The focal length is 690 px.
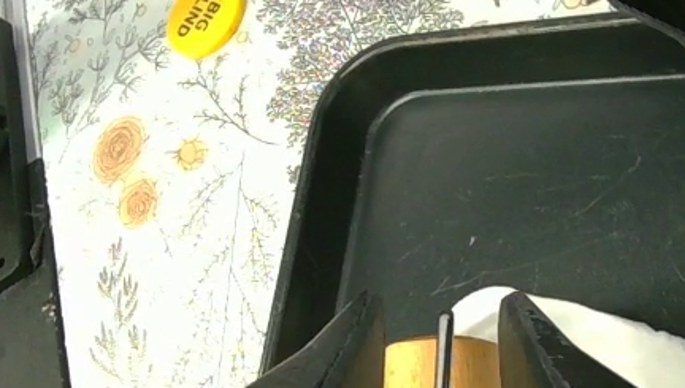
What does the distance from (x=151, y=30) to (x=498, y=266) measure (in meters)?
0.26

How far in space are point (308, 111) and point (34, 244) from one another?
18.0cm

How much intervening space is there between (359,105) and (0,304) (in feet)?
0.79

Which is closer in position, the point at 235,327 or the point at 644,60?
the point at 644,60

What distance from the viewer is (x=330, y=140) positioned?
29.5 centimetres

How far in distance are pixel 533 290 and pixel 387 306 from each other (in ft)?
0.20

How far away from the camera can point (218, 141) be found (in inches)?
14.13

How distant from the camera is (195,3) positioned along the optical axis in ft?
1.30

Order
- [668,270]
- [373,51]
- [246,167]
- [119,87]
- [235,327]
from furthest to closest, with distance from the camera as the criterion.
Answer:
[119,87]
[246,167]
[235,327]
[373,51]
[668,270]

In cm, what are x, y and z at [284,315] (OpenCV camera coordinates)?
(-2.2, 4.8, 27.4)

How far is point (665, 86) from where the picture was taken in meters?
0.24

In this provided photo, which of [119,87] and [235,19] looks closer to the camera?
[235,19]

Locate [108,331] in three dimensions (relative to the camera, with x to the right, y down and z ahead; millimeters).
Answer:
(-114, 68, 355)

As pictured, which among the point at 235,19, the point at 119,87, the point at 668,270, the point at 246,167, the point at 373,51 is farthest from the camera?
the point at 119,87

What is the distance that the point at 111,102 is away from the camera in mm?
415

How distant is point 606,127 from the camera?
0.25 metres

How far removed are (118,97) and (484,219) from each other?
24.3 cm

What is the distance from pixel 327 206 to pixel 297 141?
0.05 metres

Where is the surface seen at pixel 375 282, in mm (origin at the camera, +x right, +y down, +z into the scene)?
(14, 37, 282)

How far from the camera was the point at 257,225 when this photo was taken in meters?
0.33

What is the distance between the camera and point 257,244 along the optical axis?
0.32 meters

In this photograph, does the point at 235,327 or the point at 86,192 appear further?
the point at 86,192

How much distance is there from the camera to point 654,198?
231mm
